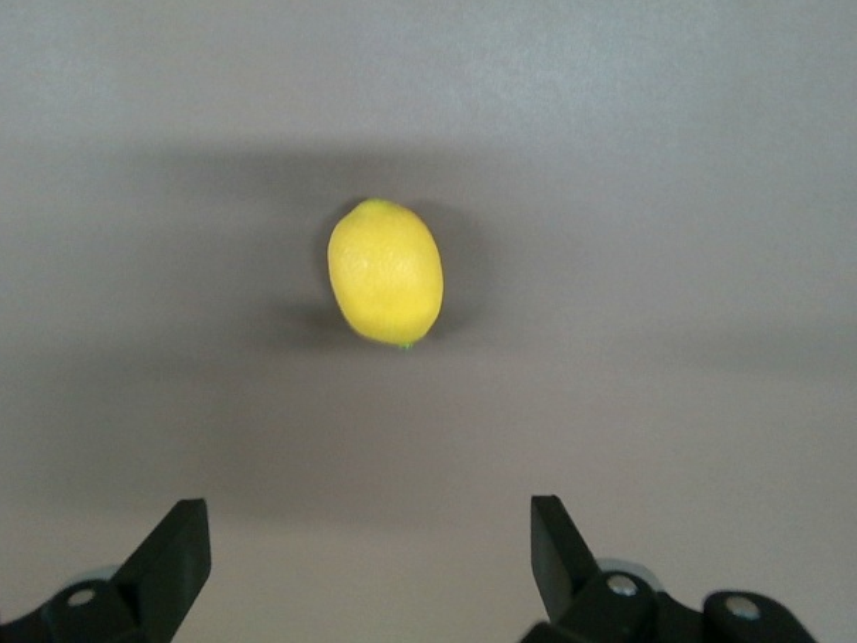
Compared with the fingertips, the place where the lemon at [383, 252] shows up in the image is higher.
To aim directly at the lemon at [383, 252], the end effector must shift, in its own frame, up.
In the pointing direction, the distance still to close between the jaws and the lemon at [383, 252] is 0.146m.
